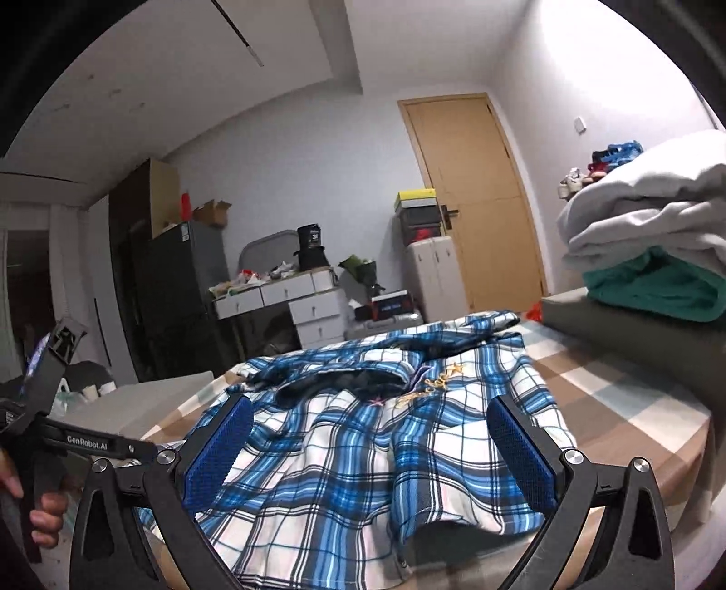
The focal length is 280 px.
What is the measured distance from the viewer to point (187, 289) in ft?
5.394

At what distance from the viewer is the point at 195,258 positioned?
1.633 m

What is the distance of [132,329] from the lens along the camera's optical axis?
70.27 inches

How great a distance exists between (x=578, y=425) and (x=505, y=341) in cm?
19.3

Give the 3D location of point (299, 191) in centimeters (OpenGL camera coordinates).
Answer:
(-54.9, 94.4, -197.0)

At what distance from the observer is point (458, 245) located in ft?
6.444

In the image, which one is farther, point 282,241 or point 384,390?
point 282,241

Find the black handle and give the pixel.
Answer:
(86, 443)

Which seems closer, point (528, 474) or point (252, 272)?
point (528, 474)

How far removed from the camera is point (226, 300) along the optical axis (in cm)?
164.7

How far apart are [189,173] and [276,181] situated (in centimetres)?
99.9

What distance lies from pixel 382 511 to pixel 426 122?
95.65 inches

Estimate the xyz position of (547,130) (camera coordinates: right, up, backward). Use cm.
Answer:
(123.2, 127.9, -134.2)

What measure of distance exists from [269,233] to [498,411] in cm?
219.5

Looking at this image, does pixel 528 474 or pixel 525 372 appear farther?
pixel 525 372

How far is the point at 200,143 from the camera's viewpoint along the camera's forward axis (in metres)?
1.956

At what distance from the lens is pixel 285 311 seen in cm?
187.7

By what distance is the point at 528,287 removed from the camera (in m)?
1.962
